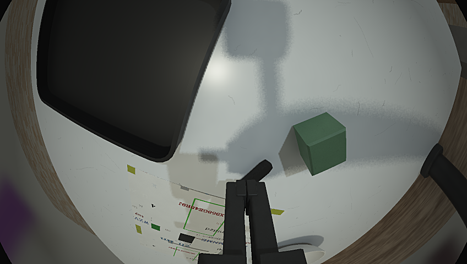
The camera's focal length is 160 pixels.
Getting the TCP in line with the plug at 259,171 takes 14 millimetres to the right and 2 millimetres up.
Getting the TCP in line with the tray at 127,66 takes 95 millimetres to the left and 99 millimetres up.
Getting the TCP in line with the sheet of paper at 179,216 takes 86 millimetres to the left and 99 millimetres down.
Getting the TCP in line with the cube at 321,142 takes 52 millimetres to the right and 46 millimetres up.
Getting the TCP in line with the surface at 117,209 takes 214 millimetres to the left and 117 millimetres down.
